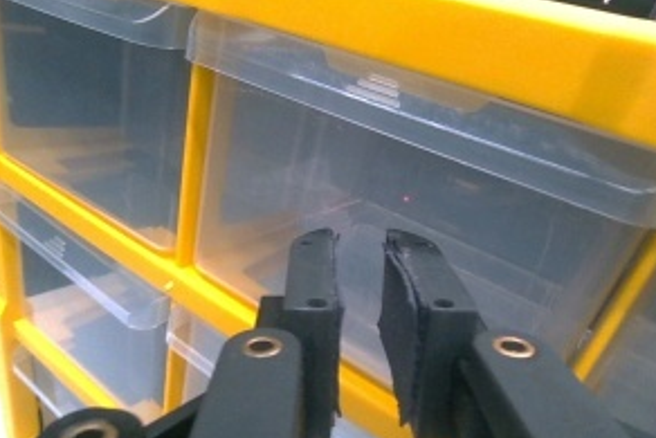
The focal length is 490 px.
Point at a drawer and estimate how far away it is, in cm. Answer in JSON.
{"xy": [358, 149], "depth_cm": 10.8}
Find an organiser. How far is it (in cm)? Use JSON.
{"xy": [90, 66], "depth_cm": 17.2}
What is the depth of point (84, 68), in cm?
17.4
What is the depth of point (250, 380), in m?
0.066
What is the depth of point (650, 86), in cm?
7.8
